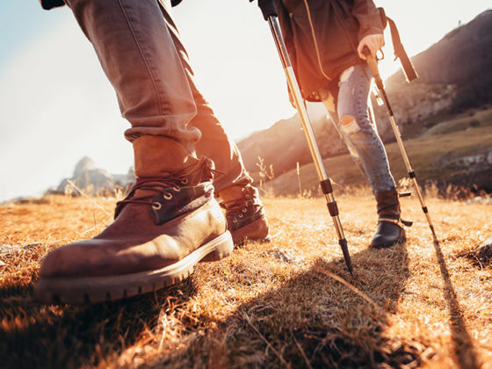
Depth reading at the hiking boot located at x=143, y=238? A rough figure will do.
Roughly 45 centimetres
Along the viewing direction, how far away is the spot at pixel x=174, y=191? A rough figure will do.
Roughly 52 centimetres
distance camera the spot at pixel x=168, y=203
A rough figure will do.
Roughly 50 centimetres
Need depth of the spot at pixel x=121, y=1 from the camera. A rough figure will do.
Roughly 50 centimetres
Length of the straight line joining the hiking boot located at x=143, y=238 and the spot at pixel x=146, y=218? A rough figure will do.
Roughly 4 centimetres
How far apart, point to point, are the spot at pixel x=174, y=191 and the spot at pixel x=121, y=1? A rough figure will do.
Roughly 32 centimetres
Estimate the camera's range to the spot at pixel x=146, y=218. A rough figure will do.
Roughly 48 centimetres
